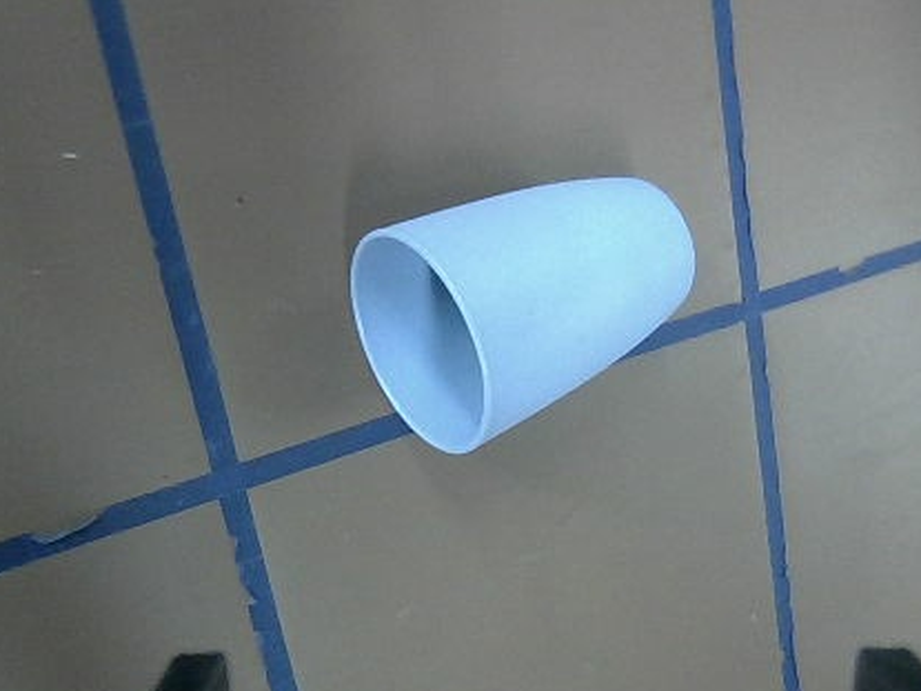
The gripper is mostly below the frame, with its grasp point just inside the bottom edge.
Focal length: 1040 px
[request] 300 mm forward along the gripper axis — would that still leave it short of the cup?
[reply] no
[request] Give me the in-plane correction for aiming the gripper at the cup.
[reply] 6 mm to the left, 42 mm up
